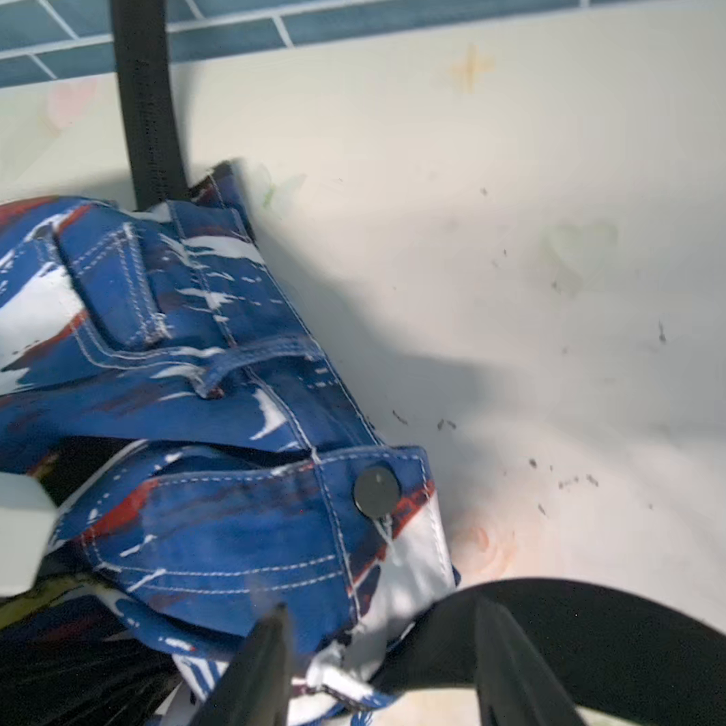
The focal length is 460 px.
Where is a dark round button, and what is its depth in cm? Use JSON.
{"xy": [378, 489], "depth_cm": 15.9}
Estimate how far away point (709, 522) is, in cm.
20.0
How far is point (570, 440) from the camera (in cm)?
22.4
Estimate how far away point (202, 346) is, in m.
0.195
